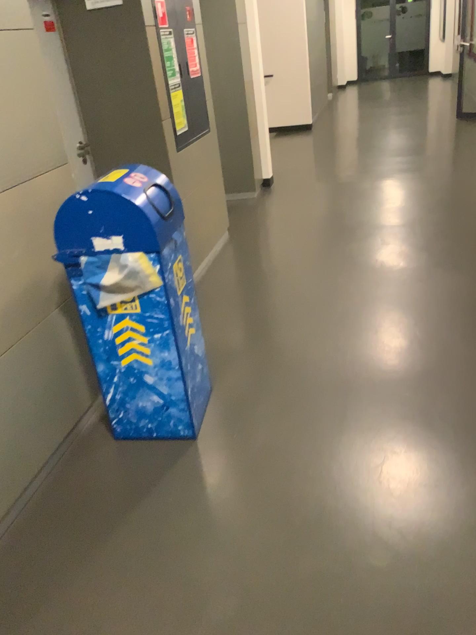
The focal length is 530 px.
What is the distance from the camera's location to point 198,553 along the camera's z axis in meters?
1.70

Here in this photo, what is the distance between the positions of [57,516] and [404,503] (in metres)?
1.22

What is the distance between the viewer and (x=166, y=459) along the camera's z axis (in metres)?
2.13

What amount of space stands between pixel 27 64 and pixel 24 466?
1.49 metres

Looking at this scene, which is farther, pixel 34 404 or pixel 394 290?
pixel 394 290

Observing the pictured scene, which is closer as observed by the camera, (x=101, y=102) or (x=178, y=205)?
(x=178, y=205)

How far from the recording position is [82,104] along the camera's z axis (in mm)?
3209

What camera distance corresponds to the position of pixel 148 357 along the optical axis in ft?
6.81

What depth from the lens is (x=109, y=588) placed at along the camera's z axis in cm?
163

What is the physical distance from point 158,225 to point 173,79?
6.15ft

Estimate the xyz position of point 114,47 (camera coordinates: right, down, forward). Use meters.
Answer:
(-0.70, -1.51, 3.04)

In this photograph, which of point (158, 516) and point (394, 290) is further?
point (394, 290)

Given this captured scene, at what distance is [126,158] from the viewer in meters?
3.34

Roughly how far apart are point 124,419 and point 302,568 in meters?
0.98

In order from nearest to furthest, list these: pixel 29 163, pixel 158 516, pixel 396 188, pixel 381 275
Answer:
pixel 158 516 < pixel 29 163 < pixel 381 275 < pixel 396 188

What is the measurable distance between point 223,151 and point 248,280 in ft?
6.35

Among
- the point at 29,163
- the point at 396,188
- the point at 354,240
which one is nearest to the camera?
the point at 29,163

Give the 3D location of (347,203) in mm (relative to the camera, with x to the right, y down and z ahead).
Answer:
(988, -961, 4766)

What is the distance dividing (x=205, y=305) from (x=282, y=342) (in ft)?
2.26

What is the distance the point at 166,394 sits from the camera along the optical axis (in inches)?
84.6

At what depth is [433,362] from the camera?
2471 mm

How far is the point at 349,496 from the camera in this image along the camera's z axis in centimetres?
184

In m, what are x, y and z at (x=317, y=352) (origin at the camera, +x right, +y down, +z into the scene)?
(0.40, 0.21, 2.66)
